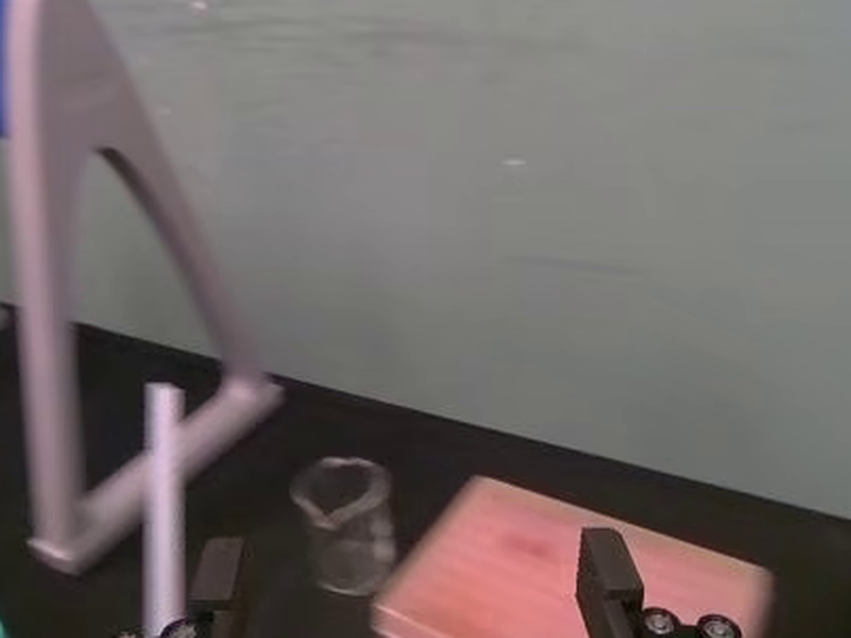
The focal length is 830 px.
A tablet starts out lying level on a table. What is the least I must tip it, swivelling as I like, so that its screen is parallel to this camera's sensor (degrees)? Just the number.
60
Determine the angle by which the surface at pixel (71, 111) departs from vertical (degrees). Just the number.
0
